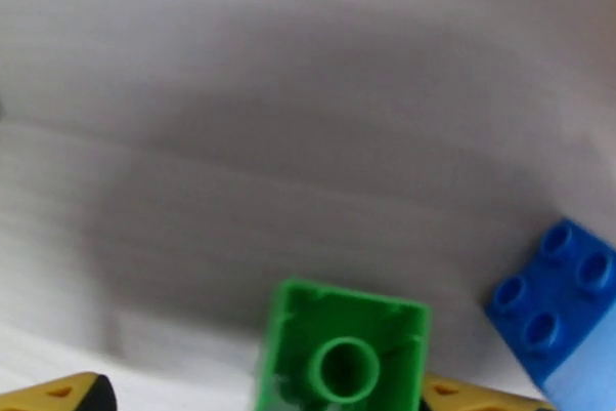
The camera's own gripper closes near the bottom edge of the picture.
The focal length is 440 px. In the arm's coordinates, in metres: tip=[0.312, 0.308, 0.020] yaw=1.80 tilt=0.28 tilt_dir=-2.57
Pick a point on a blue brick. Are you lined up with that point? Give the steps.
Blue brick: pixel (579, 324)
Spot straight below the gripper: (272, 377)
Error right in the image ≈ 0.059 m
Error up in the image ≈ 0.028 m
Image right, in the arm's axes = (cos(yaw), sin(yaw)) = (cos(1.80), sin(1.80)) = (-0.227, 0.974)
Image up, in the arm's axes = (-sin(yaw), cos(yaw)) = (-0.974, -0.227)
Move = error right · image right + error up · image up = 0.059 · (-0.227, 0.974) + 0.028 · (-0.974, -0.227) = (-0.041, 0.051) m
Goal = tip + move = (0.312, 0.308) + (-0.041, 0.051) = (0.271, 0.359) m
Distance to move = √((-0.041)² + 0.051²) = 0.065 m
Lined up (within 0.02 m)? 0.065 ≥ 0.02, so no
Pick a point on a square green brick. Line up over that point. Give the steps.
Square green brick: pixel (343, 371)
Spot straight below the gripper: (272, 377)
Error right in the image ≈ 0.015 m
Error up in the image ≈ 0.015 m
Image right, in the arm's axes = (cos(yaw), sin(yaw)) = (cos(1.80), sin(1.80)) = (-0.227, 0.974)
Image up, in the arm's axes = (-sin(yaw), cos(yaw)) = (-0.974, -0.227)
Move = error right · image right + error up · image up = 0.015 · (-0.227, 0.974) + 0.015 · (-0.974, -0.227) = (-0.018, 0.011) m
Goal = tip + move = (0.312, 0.308) + (-0.018, 0.011) = (0.294, 0.319) m
Distance to move = √((-0.018)² + 0.011²) = 0.021 m
Lined up before moving (within 0.02 m)? 0.021 ≥ 0.02, so no
